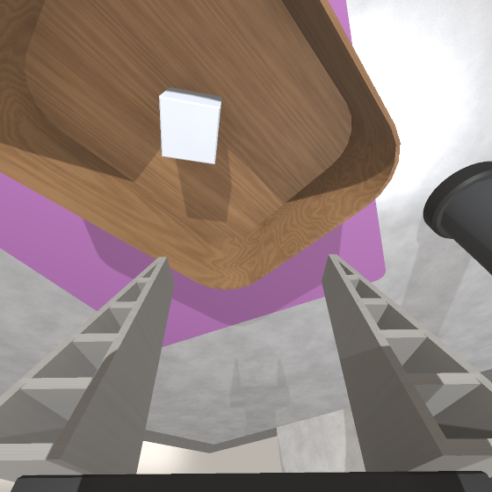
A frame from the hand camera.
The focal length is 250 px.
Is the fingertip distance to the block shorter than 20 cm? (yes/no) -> yes
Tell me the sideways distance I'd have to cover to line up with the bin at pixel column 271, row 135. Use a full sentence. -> The lateral move that lines the hand up with the bin is 2.4 cm to the right.
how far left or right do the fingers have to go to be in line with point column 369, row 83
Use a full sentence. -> Centering the tool tip on point column 369, row 83 calls for a sideways translation of 6.9 cm to the right.
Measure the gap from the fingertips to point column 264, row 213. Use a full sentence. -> The distance separating point column 264, row 213 from the fingertips is 19.0 cm.
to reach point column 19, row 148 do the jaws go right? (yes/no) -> no
